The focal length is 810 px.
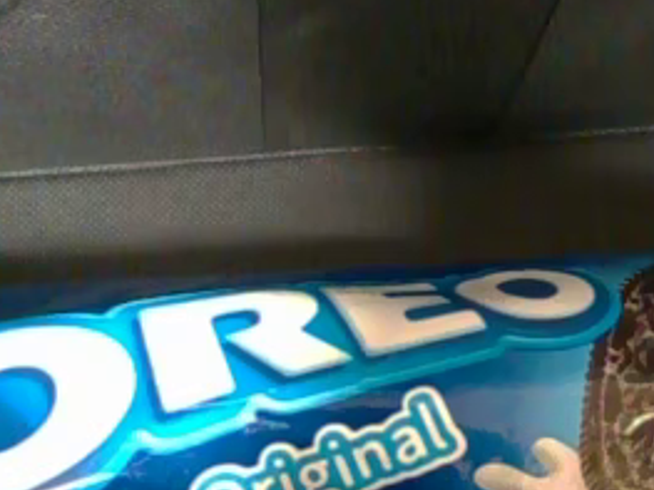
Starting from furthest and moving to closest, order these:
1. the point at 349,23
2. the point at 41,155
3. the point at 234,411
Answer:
the point at 41,155 → the point at 349,23 → the point at 234,411

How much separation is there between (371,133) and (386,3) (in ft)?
0.12

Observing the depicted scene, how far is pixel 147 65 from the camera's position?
113mm

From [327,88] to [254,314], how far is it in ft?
0.14

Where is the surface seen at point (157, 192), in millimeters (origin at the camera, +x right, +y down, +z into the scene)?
(-28, -9, 140)

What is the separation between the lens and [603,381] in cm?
9.1

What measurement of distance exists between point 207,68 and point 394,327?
4.7 centimetres

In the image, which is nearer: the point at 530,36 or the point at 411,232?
the point at 530,36

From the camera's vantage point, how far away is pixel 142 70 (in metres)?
0.11

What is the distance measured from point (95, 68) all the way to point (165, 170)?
31 mm

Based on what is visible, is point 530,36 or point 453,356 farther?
point 530,36

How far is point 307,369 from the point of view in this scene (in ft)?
0.30

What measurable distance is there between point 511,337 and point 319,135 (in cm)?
5.8

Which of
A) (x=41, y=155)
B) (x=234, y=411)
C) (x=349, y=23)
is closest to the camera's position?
(x=234, y=411)

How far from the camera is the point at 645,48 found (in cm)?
12.1

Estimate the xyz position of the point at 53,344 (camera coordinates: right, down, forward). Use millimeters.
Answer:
(-30, 11, 93)

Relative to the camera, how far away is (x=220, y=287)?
101mm

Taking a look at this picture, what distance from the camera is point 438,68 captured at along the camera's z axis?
121mm

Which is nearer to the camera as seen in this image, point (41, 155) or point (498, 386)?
point (498, 386)

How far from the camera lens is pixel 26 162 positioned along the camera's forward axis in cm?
13.6

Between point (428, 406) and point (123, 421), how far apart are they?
0.109 feet

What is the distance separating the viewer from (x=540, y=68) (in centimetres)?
12.3

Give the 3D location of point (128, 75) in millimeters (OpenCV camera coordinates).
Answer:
(-27, -23, 115)
